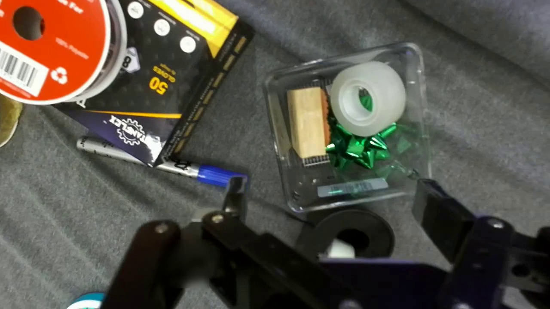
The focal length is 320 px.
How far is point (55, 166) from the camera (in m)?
0.31
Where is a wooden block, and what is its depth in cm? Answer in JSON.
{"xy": [308, 120], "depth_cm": 24.5}
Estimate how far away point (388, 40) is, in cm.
26.5
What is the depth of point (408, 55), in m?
0.27
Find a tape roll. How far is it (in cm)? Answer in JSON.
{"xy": [371, 76], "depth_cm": 21.7}
